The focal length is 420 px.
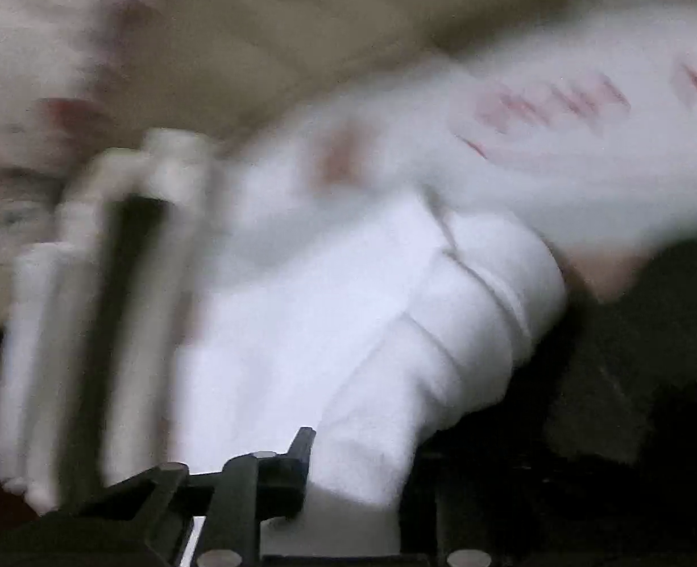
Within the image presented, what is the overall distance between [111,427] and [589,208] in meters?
0.42

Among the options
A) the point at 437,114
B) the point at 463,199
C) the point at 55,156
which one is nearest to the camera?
the point at 463,199

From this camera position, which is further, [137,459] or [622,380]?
[137,459]

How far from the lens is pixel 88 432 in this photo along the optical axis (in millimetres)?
337

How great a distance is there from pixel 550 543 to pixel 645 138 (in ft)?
0.52

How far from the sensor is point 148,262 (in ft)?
1.27

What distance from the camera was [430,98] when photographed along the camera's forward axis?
240 millimetres

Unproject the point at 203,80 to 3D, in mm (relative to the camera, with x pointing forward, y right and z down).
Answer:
(384, -146, -214)

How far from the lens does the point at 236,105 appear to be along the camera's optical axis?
1.393 feet

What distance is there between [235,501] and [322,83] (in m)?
0.35

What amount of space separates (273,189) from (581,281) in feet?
0.87

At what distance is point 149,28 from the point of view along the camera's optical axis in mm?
302

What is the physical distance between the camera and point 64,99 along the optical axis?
0.39m

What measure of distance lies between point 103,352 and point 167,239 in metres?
0.13

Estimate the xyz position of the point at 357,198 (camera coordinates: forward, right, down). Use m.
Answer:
(0.262, 0.006, -0.053)

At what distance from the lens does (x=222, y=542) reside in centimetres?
5.5

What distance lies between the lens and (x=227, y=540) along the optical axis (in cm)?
5.6

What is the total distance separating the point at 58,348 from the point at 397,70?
38.1 cm

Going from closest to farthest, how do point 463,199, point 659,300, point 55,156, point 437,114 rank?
1. point 659,300
2. point 463,199
3. point 437,114
4. point 55,156

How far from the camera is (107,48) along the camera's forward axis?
1.015 feet

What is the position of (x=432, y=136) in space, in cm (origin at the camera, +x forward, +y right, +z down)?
(22.9, 4.8, -8.5)

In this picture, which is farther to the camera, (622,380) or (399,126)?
(399,126)
